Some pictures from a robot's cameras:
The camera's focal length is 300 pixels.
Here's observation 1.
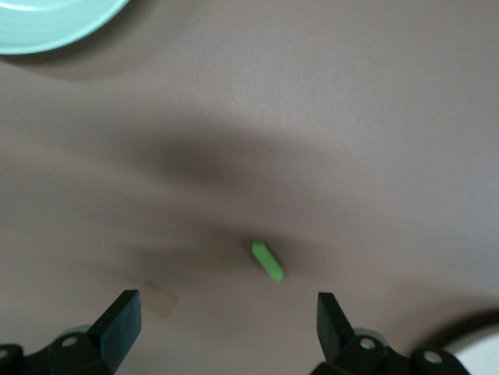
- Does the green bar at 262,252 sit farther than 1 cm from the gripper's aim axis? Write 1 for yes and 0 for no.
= 1
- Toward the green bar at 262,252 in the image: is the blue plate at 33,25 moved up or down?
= down
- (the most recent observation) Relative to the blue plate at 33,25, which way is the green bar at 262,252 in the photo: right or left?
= right
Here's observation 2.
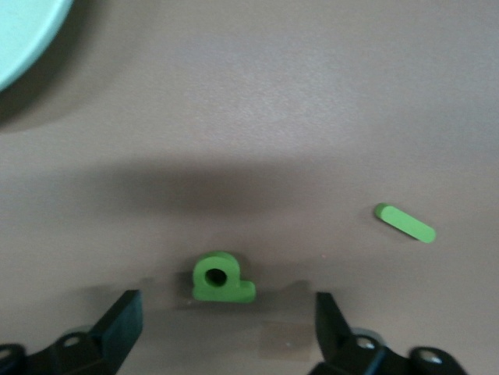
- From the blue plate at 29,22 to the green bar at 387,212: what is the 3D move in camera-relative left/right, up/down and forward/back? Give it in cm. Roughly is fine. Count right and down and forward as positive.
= 16, 8, 3
